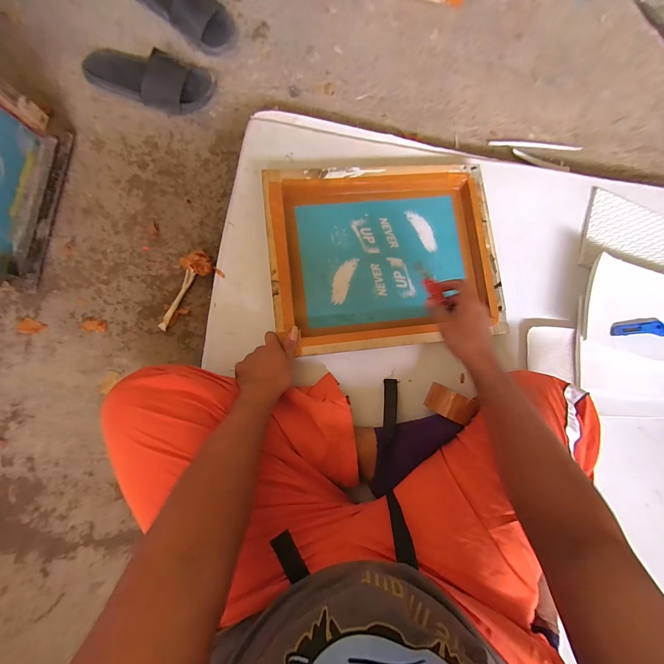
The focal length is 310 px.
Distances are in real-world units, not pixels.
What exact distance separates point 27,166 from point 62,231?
0.127 metres

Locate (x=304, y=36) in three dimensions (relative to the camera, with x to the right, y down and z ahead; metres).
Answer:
(-0.068, -0.723, 0.753)

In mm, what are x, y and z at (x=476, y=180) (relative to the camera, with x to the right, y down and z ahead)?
(306, -322, 654)

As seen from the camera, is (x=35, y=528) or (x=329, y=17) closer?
(x=35, y=528)

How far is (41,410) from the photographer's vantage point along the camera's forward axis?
59.8 cm

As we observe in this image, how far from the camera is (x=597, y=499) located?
0.334m

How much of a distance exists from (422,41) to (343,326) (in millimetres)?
780

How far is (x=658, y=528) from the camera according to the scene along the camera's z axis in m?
0.660

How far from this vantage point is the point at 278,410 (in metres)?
0.507

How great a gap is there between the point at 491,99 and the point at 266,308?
80.5 cm

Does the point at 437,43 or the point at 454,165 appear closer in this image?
the point at 454,165

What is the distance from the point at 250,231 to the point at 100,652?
57.8cm

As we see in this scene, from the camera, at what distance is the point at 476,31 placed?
0.809 meters

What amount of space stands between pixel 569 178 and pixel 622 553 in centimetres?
74.4

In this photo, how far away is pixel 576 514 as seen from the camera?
1.093 feet

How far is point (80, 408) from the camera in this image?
612 millimetres

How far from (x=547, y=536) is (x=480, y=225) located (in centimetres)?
55.4

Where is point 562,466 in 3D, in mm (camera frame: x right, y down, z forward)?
(266, 155, 356)

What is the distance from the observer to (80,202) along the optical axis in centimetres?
64.6

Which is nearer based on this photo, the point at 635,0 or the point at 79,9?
the point at 79,9

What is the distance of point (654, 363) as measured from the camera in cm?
60.6

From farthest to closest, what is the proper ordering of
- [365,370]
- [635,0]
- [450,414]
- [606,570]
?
[635,0]
[365,370]
[450,414]
[606,570]

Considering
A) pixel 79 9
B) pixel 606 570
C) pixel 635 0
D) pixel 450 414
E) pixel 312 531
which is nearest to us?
pixel 606 570
